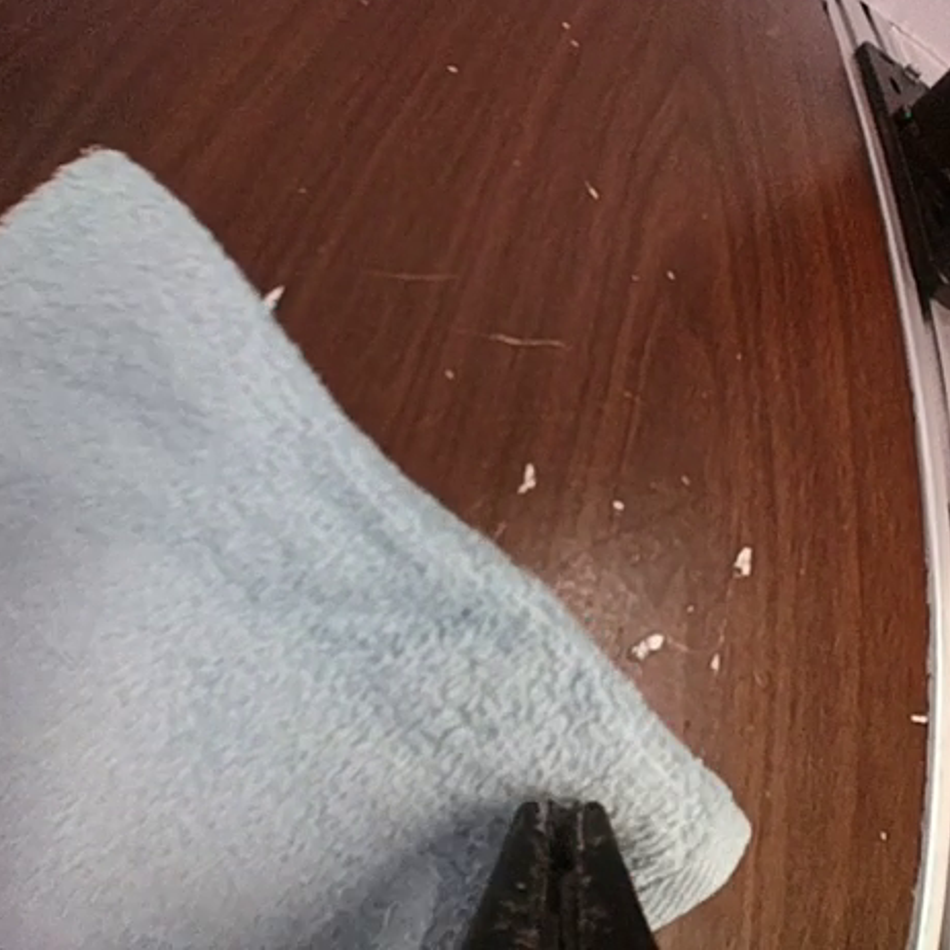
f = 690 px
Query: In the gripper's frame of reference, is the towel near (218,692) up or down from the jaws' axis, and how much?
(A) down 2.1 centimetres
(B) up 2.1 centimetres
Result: B
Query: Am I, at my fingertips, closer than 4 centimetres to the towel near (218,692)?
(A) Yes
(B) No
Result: B
